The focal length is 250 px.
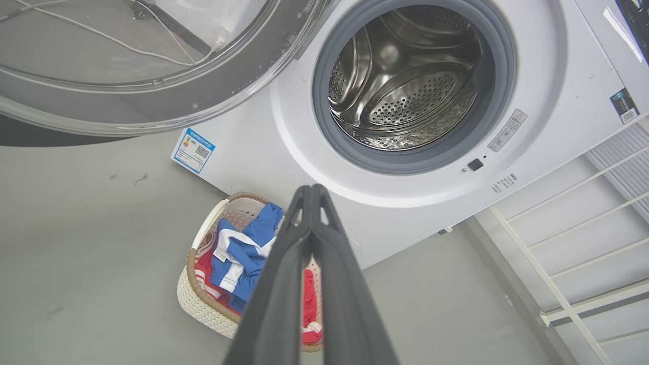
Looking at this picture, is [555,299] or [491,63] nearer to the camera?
[491,63]

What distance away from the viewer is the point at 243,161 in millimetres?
564

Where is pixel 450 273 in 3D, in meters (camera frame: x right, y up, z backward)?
(0.627, -0.487, -1.203)

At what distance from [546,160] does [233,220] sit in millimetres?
628

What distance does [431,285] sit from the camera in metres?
1.041

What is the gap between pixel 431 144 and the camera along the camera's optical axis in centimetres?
53.0

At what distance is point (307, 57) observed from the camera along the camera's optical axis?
0.433 m

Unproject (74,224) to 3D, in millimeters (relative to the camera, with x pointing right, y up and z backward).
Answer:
(-444, -89, -424)

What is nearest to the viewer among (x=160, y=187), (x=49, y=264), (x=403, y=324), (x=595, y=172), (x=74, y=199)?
(x=49, y=264)

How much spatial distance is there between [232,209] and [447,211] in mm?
472

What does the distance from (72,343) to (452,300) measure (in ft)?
4.010

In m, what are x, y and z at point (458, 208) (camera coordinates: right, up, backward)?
(0.303, -0.075, -0.551)

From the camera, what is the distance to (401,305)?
0.850 m

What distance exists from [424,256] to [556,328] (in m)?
1.193

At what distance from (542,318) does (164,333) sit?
6.730ft

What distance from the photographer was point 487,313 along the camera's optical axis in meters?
1.195

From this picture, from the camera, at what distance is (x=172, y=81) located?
0.916 feet

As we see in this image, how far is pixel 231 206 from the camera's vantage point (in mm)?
502

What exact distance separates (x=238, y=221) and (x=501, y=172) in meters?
0.548

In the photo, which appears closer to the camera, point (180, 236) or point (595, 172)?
point (180, 236)

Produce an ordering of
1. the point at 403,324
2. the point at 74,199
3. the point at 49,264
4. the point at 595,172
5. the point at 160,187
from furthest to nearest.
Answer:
1. the point at 595,172
2. the point at 403,324
3. the point at 160,187
4. the point at 74,199
5. the point at 49,264

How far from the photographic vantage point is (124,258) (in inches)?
17.48

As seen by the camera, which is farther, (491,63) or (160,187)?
(160,187)
